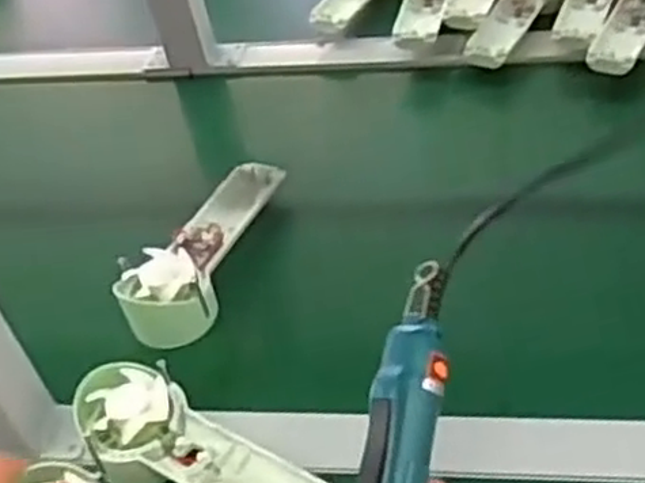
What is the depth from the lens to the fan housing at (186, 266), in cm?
68.3
